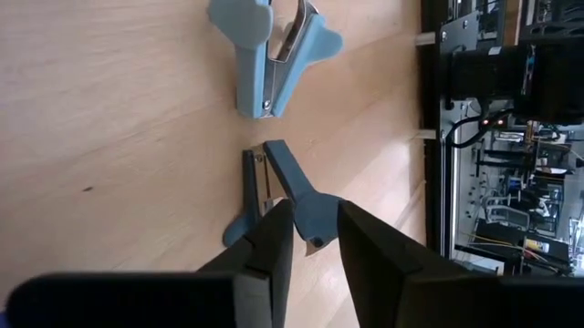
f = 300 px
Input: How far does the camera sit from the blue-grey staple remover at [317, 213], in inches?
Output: 4.2 inches
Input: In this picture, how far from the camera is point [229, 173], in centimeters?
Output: 12.5 centimeters
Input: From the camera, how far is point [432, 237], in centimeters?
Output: 41.6 centimeters
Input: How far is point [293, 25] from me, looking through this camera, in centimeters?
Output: 12.1 centimeters
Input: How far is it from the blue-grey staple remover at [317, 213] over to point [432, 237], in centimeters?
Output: 37.3 centimeters
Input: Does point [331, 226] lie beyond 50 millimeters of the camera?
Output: Yes
